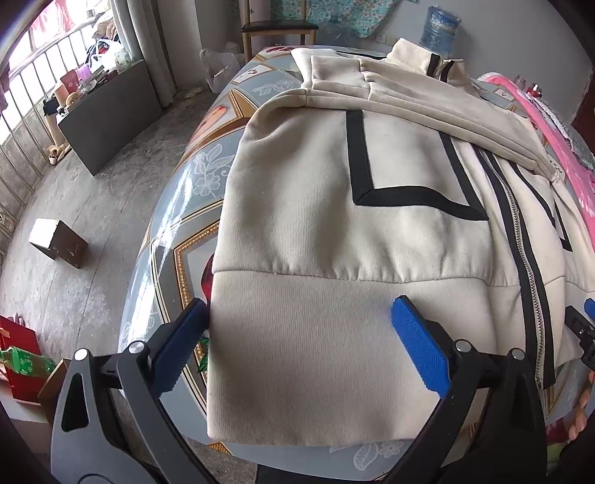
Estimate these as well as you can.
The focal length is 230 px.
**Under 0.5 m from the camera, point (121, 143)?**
no

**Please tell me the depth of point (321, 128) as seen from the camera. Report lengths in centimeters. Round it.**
18 cm

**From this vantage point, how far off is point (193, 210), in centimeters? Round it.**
15 cm

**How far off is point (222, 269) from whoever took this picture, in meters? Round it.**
0.11 m

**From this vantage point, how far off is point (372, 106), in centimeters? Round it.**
20 cm

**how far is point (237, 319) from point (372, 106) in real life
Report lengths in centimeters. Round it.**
22 cm

